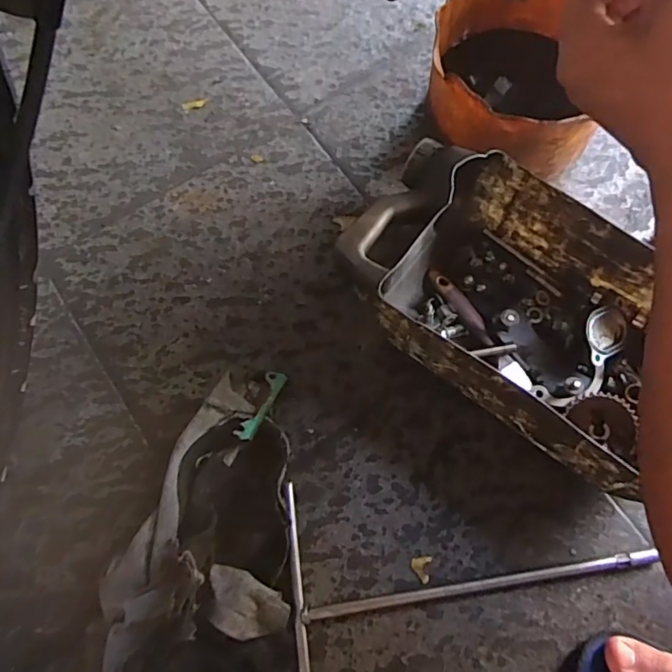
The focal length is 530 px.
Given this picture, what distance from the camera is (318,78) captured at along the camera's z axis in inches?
23.24

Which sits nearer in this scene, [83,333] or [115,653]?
[115,653]

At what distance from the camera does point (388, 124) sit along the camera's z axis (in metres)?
0.574

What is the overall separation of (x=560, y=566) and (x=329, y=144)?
0.451 metres

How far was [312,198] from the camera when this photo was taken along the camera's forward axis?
0.543m

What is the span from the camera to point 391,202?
45.6cm

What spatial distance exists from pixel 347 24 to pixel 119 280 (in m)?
0.394

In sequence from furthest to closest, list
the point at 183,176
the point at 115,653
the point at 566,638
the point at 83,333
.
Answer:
the point at 183,176
the point at 83,333
the point at 566,638
the point at 115,653

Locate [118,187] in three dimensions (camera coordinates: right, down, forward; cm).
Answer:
(-22.2, -15.2, 54.3)

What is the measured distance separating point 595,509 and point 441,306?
0.707ft

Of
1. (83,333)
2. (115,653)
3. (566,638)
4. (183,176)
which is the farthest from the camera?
(183,176)

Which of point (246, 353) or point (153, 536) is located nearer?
point (153, 536)

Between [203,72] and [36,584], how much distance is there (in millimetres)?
527

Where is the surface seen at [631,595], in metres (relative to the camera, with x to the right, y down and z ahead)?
(0.236, 0.207, 0.425)

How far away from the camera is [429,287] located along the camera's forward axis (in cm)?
50.3

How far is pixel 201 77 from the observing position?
589 millimetres

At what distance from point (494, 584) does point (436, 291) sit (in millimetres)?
252

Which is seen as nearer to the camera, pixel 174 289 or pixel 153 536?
pixel 153 536

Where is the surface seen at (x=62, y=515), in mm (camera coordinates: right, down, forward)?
(-227, 149, 442)

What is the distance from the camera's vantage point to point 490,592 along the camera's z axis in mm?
424

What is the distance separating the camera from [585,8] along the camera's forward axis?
0.288 meters

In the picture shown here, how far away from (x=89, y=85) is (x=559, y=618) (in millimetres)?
690

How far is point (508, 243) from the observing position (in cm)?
52.5
